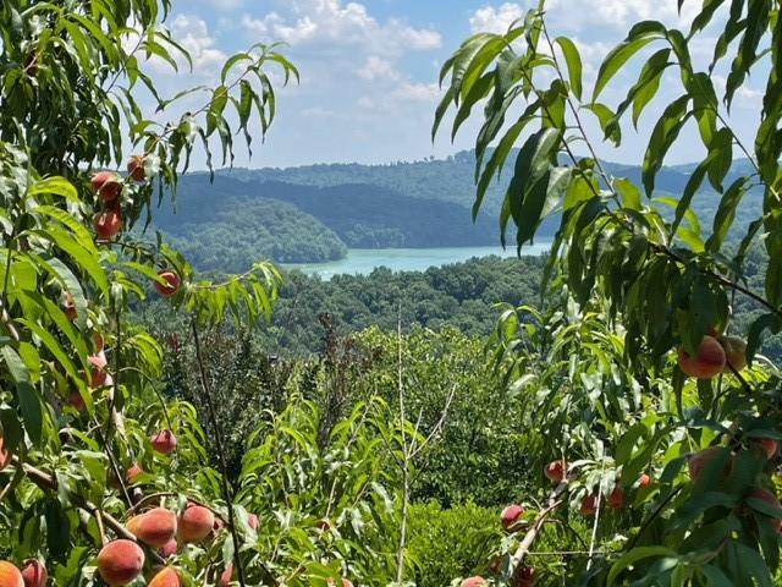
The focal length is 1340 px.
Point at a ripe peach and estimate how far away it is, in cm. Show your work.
Pixel: (154, 527)
Edge pixels: (127, 527), (175, 526)
Apparent size = √((175 - 127)² + (527 - 526)²) = 48 px
Physical size ≈ 6.7 cm
Depth = focal length · physical size / apparent size = 1340 · 6.7 / 48 = 187.0 cm
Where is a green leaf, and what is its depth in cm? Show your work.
Pixel: (620, 59)
Edge pixels: (593, 100), (646, 33)
Apparent size = √((646 - 593)² + (100 - 33)²) = 85 px
Physical size ≈ 11.9 cm
Depth = focal length · physical size / apparent size = 1340 · 11.9 / 85 = 187.6 cm
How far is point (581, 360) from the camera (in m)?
1.936
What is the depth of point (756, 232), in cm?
185.9
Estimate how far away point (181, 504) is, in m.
1.877
